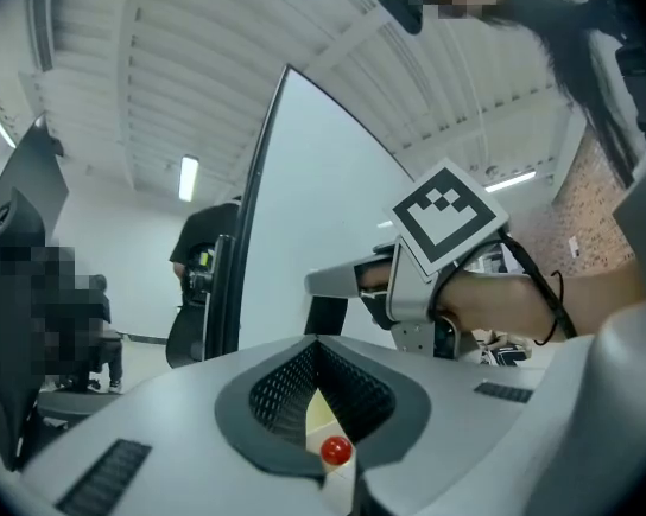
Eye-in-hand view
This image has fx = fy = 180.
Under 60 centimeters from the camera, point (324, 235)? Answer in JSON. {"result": true}
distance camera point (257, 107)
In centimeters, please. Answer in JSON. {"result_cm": 146.3}
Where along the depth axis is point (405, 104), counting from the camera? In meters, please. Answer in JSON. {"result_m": 1.487}
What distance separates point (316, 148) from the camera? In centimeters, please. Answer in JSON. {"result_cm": 35.1}
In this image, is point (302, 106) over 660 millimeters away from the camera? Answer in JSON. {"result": false}
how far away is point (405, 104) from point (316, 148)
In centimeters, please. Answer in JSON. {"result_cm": 206.8}
